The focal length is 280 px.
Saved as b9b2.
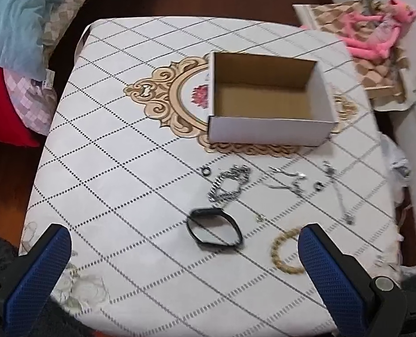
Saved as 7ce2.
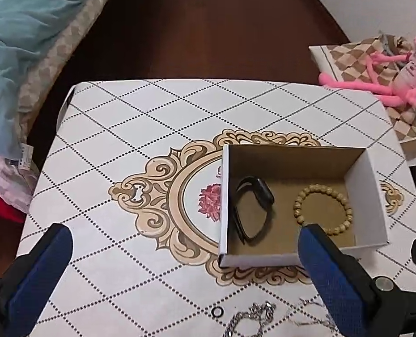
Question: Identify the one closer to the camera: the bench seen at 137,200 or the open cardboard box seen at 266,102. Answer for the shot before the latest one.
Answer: The bench.

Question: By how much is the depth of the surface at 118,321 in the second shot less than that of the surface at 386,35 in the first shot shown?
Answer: 17.9 inches.

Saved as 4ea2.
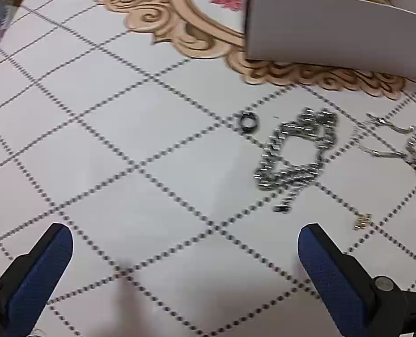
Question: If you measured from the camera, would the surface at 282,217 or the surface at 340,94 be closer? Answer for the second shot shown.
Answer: The surface at 282,217.

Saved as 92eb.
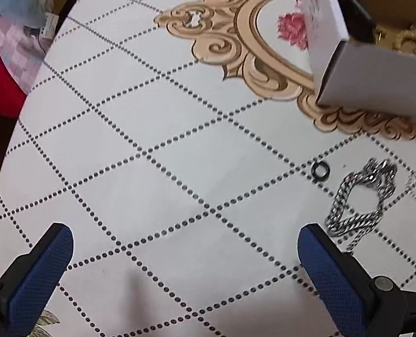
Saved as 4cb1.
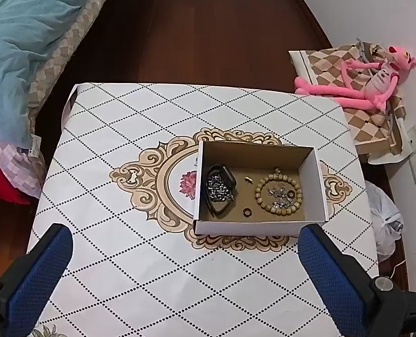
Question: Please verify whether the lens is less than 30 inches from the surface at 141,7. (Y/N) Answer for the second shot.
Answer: N.

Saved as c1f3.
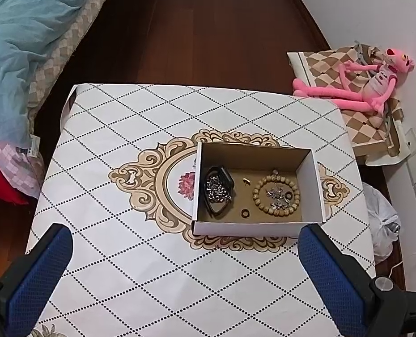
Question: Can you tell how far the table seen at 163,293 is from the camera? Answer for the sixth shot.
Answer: 14.0 inches.

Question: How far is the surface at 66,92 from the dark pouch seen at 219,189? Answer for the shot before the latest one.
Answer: 39.4 inches.

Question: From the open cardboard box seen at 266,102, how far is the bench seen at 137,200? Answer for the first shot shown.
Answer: 10.1 inches.

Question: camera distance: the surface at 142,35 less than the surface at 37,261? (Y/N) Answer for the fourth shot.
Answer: N.

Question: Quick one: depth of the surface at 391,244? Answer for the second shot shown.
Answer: 11.9 inches.

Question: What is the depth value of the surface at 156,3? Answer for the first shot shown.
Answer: 48.0 inches.

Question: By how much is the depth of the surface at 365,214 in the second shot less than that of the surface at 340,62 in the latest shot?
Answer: 25.0 inches.

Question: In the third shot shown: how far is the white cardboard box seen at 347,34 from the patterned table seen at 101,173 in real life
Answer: 7.5 inches.

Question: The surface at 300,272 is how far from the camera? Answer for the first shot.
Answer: 13.2 inches.

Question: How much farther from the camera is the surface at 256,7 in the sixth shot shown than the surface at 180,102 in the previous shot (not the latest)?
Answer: 41.7 inches.

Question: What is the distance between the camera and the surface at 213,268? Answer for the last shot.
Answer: 14.9 inches.

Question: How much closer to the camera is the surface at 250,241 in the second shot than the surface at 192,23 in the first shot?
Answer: 8.1 inches.

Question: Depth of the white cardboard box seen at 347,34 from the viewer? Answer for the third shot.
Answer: 5.9 inches.

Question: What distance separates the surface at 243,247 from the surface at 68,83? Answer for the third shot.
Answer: 7.0 inches.

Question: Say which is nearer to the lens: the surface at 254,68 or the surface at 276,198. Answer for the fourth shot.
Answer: The surface at 276,198.

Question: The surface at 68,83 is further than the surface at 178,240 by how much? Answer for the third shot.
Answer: 1.3 inches.

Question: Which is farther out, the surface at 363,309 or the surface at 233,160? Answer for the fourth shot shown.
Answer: The surface at 233,160.

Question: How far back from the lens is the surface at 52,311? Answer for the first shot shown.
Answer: 10.4 inches.

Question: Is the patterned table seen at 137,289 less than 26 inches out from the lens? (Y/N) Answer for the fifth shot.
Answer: Y.

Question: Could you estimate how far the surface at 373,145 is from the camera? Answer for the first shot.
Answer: 16.5 inches.

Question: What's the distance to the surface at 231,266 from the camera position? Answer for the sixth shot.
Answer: 15.1 inches.

